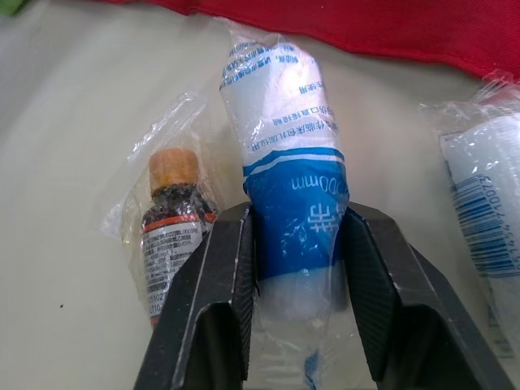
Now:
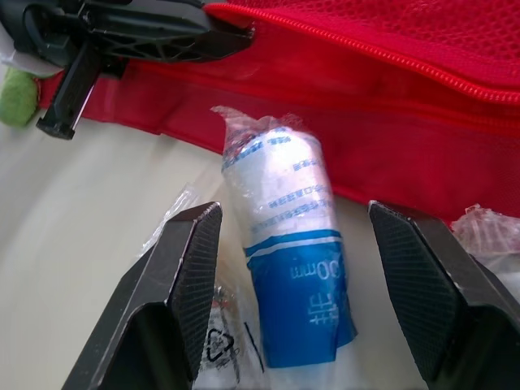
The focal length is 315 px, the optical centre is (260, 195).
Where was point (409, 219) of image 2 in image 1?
on the gripper
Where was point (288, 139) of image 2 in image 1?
moved
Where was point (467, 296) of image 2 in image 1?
on the gripper
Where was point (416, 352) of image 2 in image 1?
on the gripper
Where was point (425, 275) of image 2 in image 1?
on the gripper
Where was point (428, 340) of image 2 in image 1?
on the gripper
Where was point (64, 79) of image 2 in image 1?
out of view
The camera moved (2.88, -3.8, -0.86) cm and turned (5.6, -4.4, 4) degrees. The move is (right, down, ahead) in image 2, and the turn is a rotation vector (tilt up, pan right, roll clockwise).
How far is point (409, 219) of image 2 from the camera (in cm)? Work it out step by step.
Same point in image 1: it moves with the camera, so can't triangulate
Estimated depth ≈ 7.7 cm
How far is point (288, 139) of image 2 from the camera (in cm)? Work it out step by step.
Same point in image 1: it moved, so can't triangulate
Estimated depth ≈ 10.8 cm
